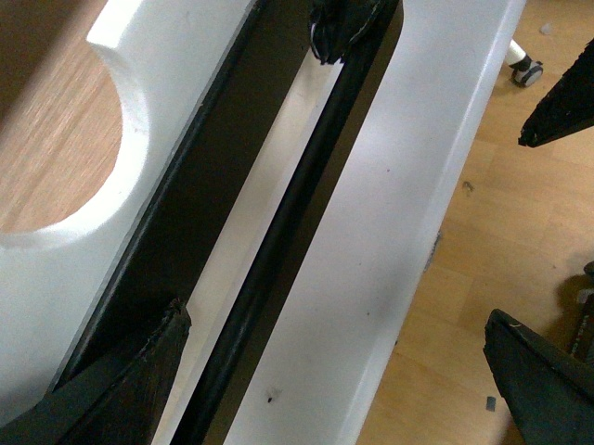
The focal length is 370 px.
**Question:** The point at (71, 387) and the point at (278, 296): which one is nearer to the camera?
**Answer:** point at (71, 387)

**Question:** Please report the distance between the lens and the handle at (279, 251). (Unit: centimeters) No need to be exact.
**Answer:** 10

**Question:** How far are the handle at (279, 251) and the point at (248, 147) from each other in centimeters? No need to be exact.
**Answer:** 3

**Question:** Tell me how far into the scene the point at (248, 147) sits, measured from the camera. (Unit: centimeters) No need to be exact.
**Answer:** 10

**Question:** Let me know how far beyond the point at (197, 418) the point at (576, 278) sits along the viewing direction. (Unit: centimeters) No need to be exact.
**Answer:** 80

